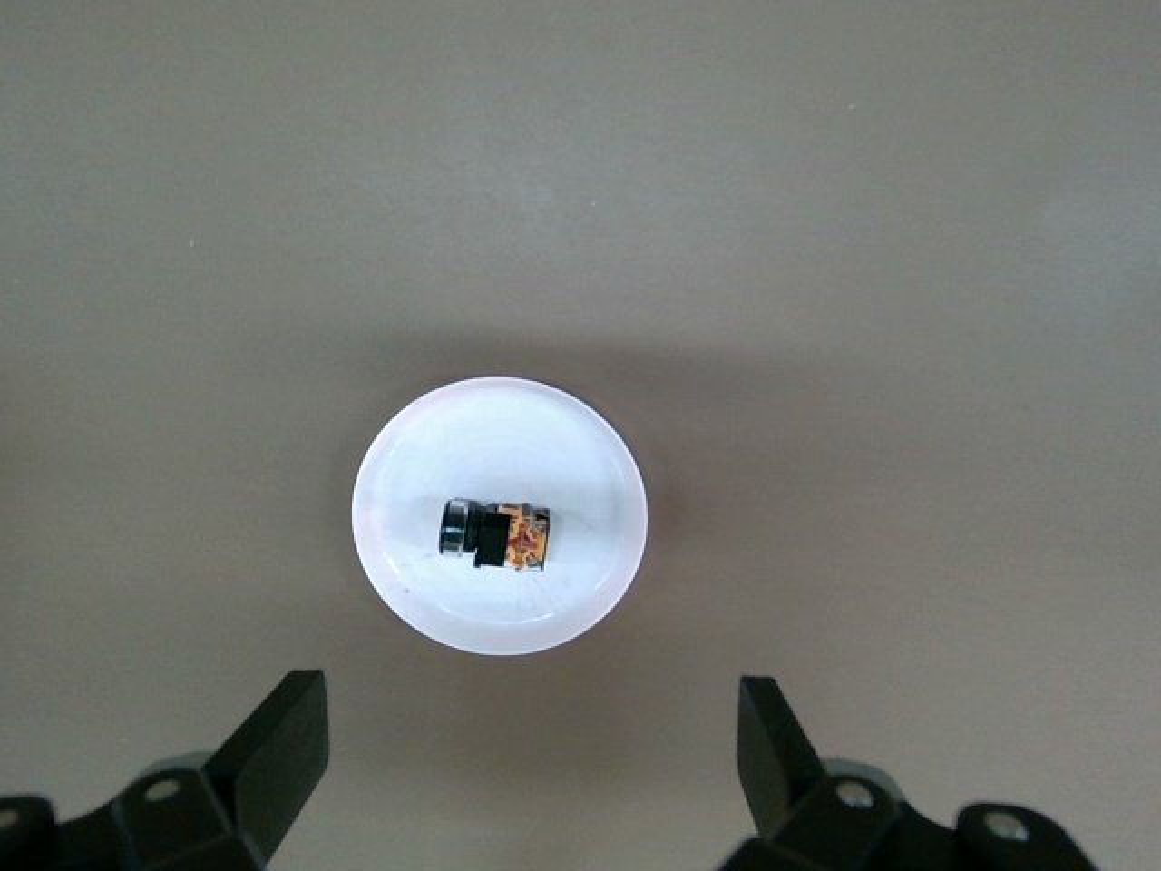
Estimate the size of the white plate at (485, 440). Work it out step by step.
True size ~ 18.3 cm
Opposite edges: (352, 516), (646, 516)
Size in the image = 646 - 352 = 294 px
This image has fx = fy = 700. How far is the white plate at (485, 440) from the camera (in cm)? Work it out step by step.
Depth = focal length * true size / size in the image = 700 * 18.3 / 294 = 43.6 cm
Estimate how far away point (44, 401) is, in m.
0.434
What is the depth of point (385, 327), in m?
0.428
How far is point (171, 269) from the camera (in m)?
0.418
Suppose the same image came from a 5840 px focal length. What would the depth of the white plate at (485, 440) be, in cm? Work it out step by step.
Depth = focal length * true size / size in the image = 5840 * 18.3 / 294 = 363.5 cm
